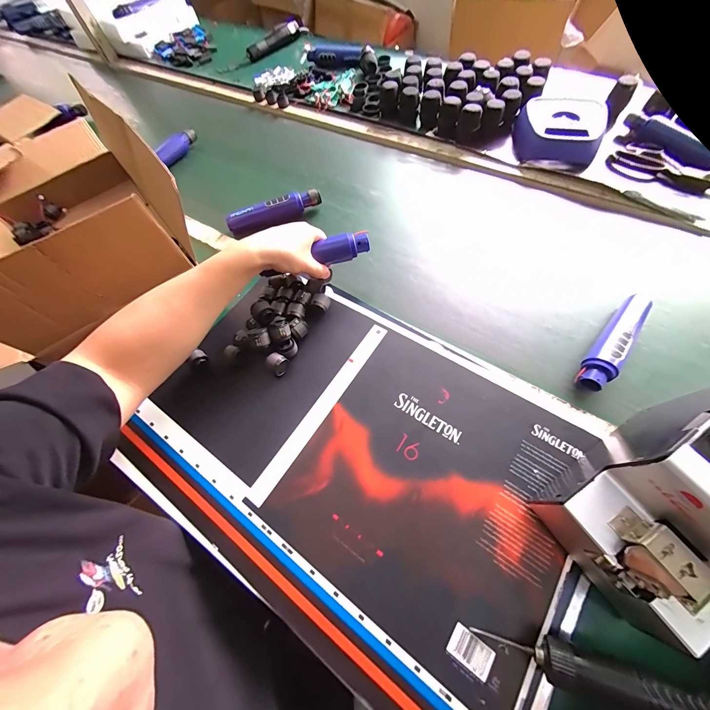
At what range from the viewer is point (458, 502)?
0.346 m

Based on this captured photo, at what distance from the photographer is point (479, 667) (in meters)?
0.284

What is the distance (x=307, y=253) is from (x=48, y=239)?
29.2 centimetres

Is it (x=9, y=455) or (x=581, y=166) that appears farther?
(x=581, y=166)

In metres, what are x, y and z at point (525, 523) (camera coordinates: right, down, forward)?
(0.190, 0.188, 0.332)

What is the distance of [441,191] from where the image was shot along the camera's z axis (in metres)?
0.622

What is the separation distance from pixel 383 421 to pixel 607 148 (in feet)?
2.349

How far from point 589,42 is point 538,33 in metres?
0.258

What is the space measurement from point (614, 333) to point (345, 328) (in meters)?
0.374

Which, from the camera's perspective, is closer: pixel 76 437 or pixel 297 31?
pixel 76 437

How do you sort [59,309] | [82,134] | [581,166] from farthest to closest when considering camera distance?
[82,134] → [581,166] → [59,309]

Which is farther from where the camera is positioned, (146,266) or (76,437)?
(146,266)

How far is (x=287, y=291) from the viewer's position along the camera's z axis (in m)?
0.483

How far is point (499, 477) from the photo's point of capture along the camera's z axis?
356 mm

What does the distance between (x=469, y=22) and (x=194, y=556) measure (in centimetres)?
227.9

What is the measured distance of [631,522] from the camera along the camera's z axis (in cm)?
25.9

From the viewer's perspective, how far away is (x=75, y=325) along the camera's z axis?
41.0 centimetres

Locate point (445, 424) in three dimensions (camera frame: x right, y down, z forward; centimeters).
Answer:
(11.8, 9.1, 38.7)

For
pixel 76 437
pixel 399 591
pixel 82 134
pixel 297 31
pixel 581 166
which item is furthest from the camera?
pixel 297 31

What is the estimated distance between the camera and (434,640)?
0.296 meters

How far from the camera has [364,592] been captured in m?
0.317

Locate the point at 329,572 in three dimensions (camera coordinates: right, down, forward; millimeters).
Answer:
(-28, 239, 328)

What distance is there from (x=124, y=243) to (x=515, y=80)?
0.821m
